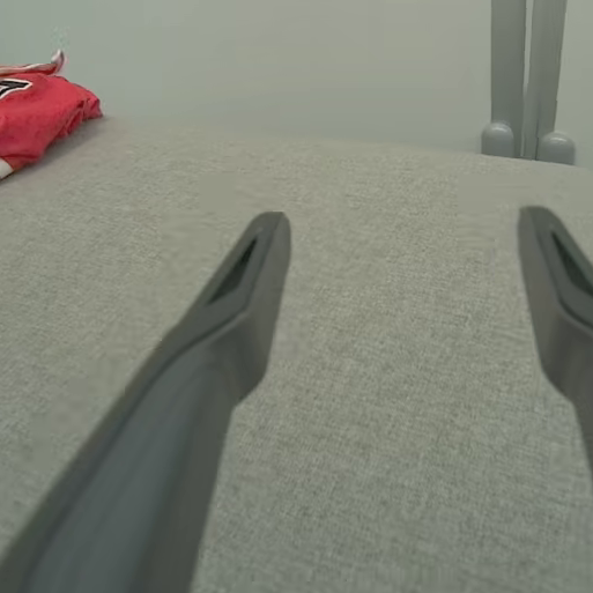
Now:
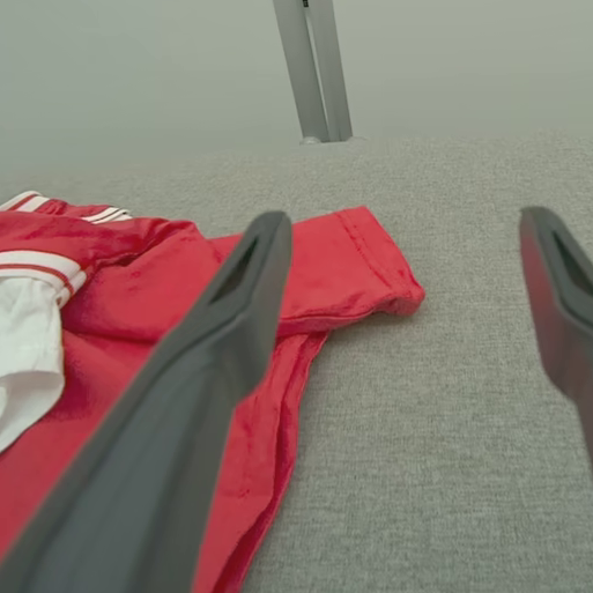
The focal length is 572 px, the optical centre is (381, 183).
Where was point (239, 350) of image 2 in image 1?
on the gripper
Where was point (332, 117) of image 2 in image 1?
[533, 104]
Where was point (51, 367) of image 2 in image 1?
out of view
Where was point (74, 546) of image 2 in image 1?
on the gripper
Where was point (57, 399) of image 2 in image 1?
out of view
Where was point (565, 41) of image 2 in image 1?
out of view
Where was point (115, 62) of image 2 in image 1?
[292, 3]
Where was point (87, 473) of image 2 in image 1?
on the gripper
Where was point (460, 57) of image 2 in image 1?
out of view
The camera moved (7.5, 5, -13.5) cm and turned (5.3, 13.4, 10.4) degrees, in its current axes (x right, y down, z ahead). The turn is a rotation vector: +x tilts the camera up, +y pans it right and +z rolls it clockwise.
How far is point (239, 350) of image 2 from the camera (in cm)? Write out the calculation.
Match in image 1: it moves with the camera, so can't triangulate
Depth by eye ≈ 8.2 cm
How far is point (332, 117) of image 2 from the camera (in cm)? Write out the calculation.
Match in image 1: (533, 104)
Lens distortion: small
Without the rotation = (533, 104) rotated by (-5.3, -13.4, -10.4) degrees = (384, 146)
Parallax in x = 384 - 332 = 52 px
Pixels from centre = 384 - 381 = 3 px
Depth = (focal length · move right - pixels from centre · move ahead) / parallax = (572 · 7.5 - 3 · (-13.5)) / 52 = (4290 - (-40.5)) / 52 = 4330.5 / 52 = 83.3 cm
